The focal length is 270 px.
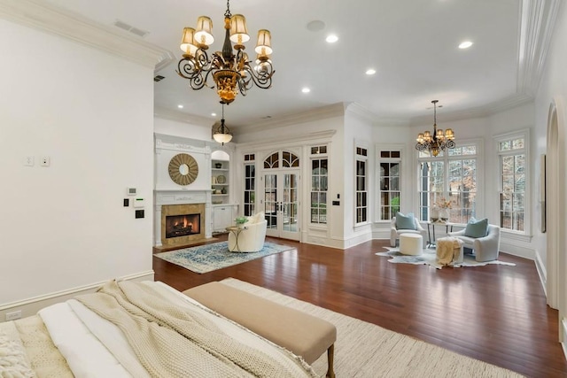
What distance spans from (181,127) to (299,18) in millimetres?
5089

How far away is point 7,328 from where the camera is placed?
152 centimetres

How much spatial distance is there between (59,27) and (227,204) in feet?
19.4

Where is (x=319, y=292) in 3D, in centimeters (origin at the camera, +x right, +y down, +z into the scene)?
(49, 142, 375)

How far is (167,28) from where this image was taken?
3.34 meters

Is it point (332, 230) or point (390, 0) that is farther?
point (332, 230)

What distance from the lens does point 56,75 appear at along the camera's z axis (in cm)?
303

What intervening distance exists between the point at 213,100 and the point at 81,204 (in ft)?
12.2

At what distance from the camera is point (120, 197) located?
351 centimetres

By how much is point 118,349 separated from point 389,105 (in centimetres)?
660

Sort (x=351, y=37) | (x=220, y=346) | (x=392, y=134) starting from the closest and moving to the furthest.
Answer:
(x=220, y=346)
(x=351, y=37)
(x=392, y=134)

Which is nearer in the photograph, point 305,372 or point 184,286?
point 305,372

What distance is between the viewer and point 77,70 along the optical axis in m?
3.17

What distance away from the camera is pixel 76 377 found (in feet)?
3.89

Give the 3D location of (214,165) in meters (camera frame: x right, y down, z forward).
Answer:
(-2.16, -0.72, 8.60)

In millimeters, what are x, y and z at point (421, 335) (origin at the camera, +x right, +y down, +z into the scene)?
(1334, 1424, 2650)

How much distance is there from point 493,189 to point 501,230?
0.94 m

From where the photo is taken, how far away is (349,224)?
6.53 m

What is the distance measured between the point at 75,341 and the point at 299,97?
5402 mm

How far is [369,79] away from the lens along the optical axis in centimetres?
486

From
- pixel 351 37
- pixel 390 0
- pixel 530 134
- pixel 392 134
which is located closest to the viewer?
pixel 390 0

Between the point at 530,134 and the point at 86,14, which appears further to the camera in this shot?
the point at 530,134

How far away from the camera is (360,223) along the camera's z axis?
22.8 feet
